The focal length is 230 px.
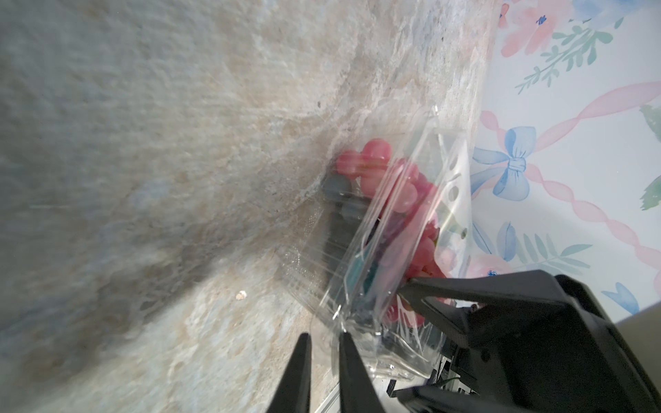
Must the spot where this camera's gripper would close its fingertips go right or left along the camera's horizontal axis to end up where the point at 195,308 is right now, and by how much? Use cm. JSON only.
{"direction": "left", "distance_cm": 6.0}

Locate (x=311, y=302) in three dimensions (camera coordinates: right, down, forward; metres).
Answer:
(-0.010, 0.060, 0.160)

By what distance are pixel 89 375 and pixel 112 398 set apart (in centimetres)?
1.5

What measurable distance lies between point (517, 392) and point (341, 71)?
192mm

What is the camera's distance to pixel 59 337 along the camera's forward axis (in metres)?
0.074

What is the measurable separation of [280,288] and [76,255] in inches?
3.66

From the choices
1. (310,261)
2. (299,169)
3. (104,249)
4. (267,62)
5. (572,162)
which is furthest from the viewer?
(572,162)

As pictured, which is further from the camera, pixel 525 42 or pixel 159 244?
pixel 525 42

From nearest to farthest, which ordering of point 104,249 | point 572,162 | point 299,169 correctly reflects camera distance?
point 104,249 → point 299,169 → point 572,162

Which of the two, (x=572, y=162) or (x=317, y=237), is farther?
(x=572, y=162)

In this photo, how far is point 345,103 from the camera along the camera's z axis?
0.153 m

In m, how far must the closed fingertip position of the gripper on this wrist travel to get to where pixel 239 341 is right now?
0.062

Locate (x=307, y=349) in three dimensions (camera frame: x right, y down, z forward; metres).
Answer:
(-0.006, 0.046, 0.082)

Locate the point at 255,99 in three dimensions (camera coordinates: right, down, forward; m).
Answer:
(-0.032, -0.048, 0.107)

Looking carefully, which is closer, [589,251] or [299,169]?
[299,169]

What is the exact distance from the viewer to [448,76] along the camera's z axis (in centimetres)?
28.0

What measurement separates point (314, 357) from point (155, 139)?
0.183 metres

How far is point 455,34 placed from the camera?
0.268 meters

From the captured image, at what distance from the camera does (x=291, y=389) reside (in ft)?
0.213

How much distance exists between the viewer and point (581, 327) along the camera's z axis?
0.326 feet

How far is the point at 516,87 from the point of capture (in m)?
0.453

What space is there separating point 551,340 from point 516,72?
529 millimetres

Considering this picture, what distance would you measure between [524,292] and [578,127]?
499 mm

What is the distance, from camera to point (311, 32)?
0.397ft

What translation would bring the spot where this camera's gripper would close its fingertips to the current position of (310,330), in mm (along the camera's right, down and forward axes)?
(-12, 33, 78)

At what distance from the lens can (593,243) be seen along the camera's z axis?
434mm

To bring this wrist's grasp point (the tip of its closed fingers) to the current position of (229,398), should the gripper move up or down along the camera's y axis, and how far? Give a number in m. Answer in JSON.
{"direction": "down", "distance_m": 0.050}
